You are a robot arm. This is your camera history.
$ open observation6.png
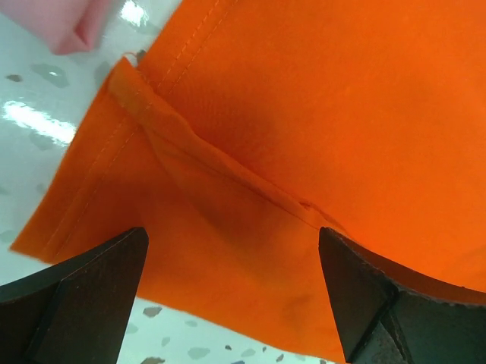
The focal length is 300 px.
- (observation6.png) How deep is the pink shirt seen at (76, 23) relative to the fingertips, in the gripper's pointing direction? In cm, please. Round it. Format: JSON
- {"value_cm": 3}
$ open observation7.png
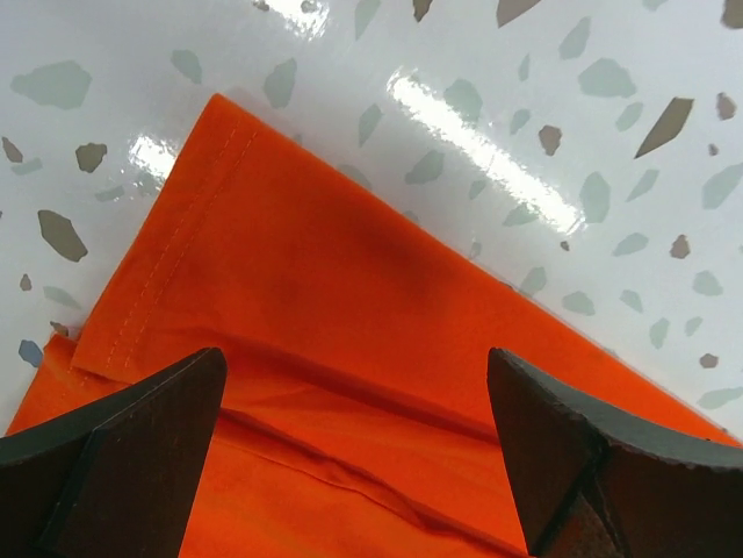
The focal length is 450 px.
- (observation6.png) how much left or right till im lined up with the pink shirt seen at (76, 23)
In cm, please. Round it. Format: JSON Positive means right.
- {"right_cm": -5}
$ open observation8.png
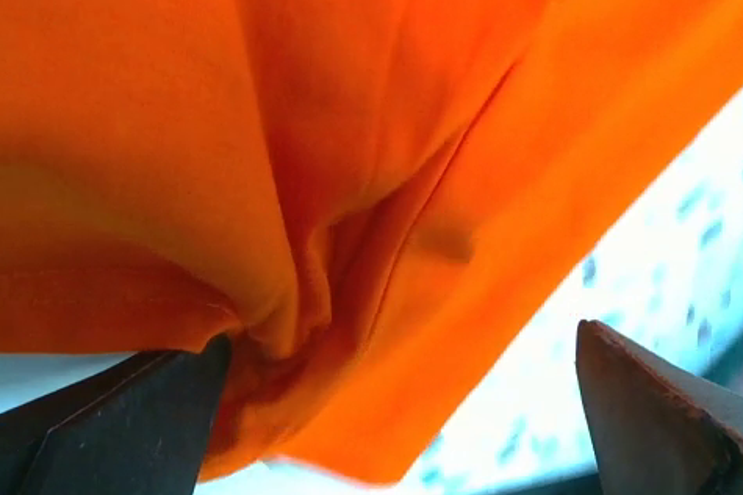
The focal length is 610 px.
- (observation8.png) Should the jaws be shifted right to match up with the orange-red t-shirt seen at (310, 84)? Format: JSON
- {"value": false}
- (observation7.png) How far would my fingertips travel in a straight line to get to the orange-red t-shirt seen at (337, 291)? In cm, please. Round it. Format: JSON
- {"value_cm": 4}
